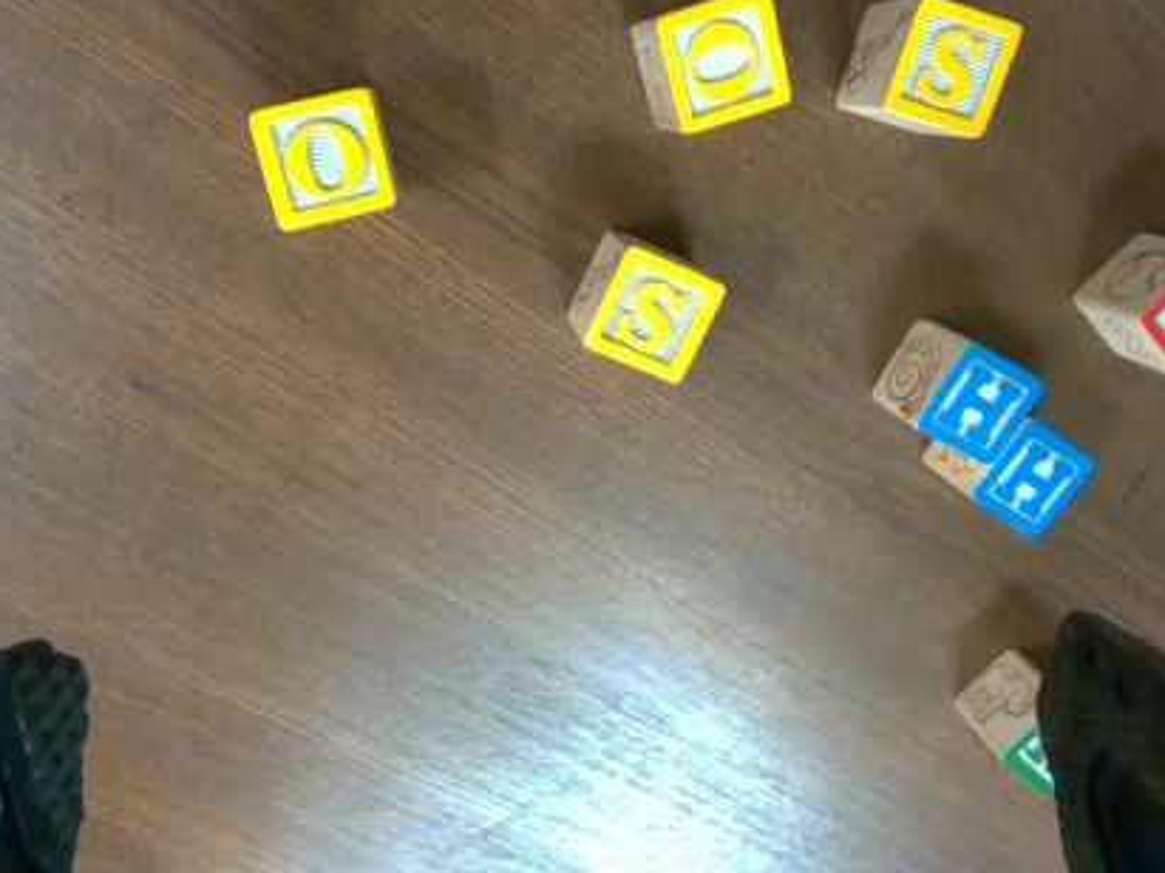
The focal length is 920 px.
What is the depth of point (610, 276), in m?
0.250
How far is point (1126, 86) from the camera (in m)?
0.280
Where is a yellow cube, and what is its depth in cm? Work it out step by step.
Location: (321, 148)
Endpoints: (309, 100), (339, 218)
Size in the image = √((339 − 309)² + (218 − 100)²) = 122 px
Physical size ≈ 3.0 cm
Distance = focal length × physical size ÷ size in the image = 920 × 3.0 ÷ 122 = 22.6 cm
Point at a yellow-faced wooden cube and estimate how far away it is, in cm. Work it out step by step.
Location: (650, 301)
Endpoints: (617, 358), (668, 257)
Size in the image = √((668 − 617)² + (358 − 257)²) = 113 px
Physical size ≈ 3.1 cm
Distance = focal length × physical size ÷ size in the image = 920 × 3.1 ÷ 113 = 25.2 cm
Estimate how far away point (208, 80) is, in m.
0.249
